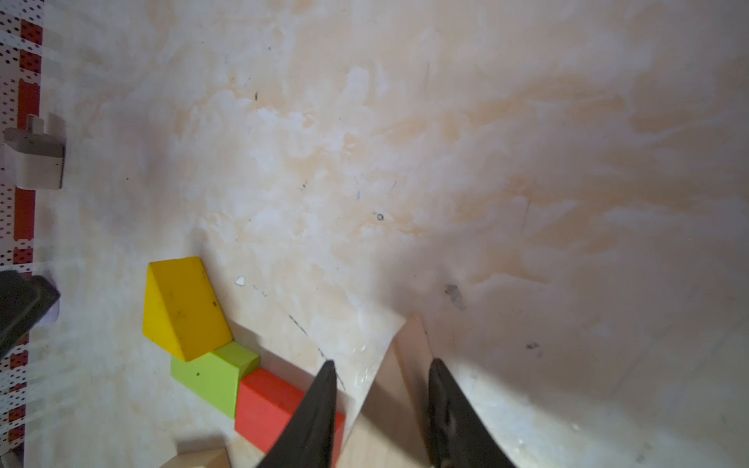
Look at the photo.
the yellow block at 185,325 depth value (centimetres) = 14.7
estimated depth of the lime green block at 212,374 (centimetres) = 15.2
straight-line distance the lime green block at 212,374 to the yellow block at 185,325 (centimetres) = 3.1
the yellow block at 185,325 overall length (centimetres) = 5.7
